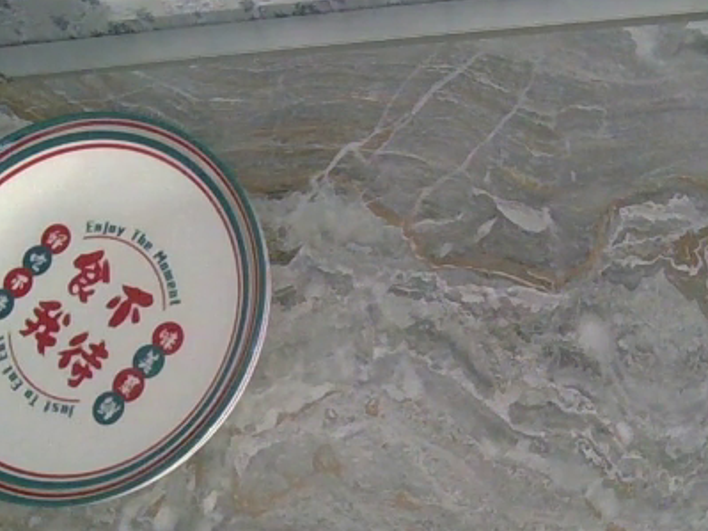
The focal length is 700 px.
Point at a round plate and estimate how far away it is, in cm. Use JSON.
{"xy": [80, 306], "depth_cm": 35.2}
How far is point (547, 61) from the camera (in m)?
0.363
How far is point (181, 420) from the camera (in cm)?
32.2
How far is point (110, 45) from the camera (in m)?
0.416
